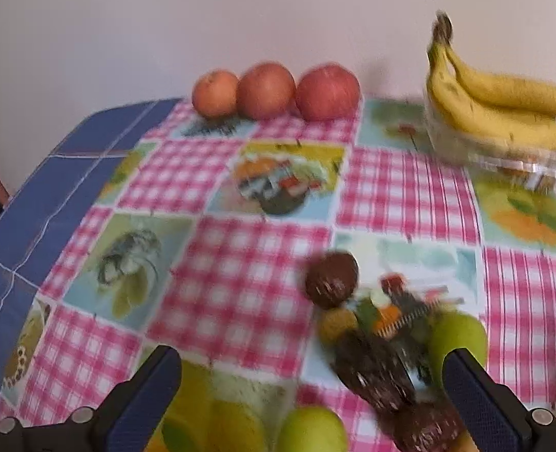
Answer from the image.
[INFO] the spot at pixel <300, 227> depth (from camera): 260 mm
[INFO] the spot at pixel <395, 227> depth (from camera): 242 mm
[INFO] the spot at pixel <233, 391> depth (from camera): 184 mm
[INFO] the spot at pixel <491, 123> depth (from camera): 226 mm
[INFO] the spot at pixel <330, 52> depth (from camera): 386 mm
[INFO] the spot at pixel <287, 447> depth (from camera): 129 mm
